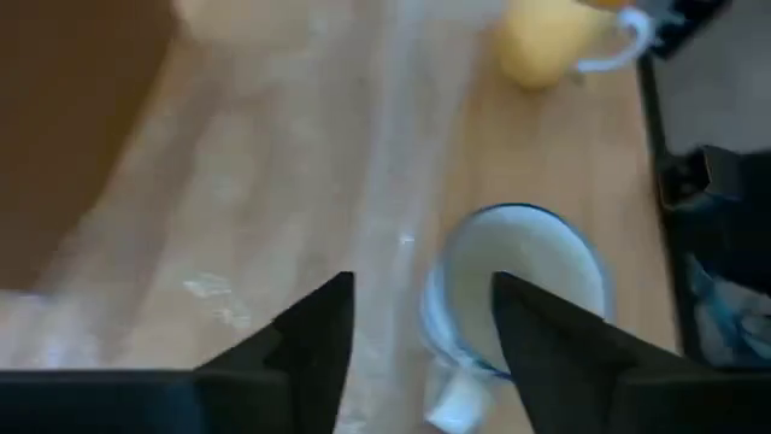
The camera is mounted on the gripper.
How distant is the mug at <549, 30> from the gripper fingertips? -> 0.291 meters
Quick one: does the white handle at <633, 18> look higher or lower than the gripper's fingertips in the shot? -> higher
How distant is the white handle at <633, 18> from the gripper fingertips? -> 0.331 meters
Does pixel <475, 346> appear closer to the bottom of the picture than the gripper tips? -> yes
